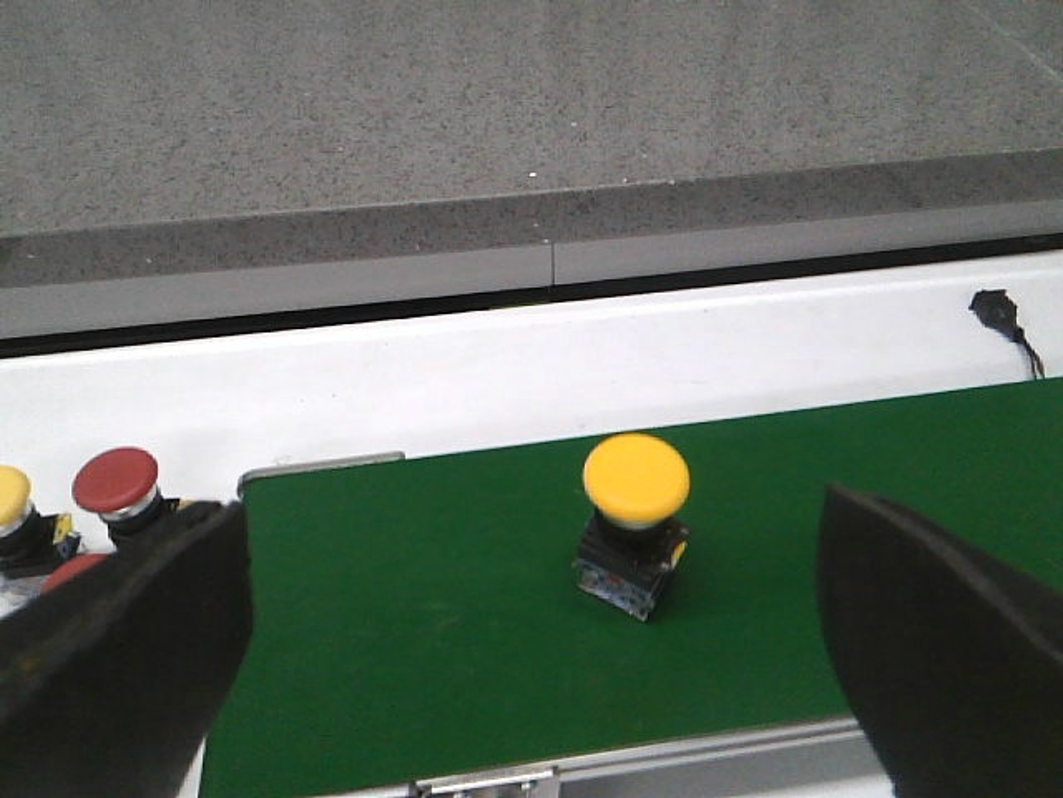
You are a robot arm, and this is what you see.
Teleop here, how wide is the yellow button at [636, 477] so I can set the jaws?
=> approximately 38 millimeters
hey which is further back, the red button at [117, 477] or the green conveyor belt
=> the red button
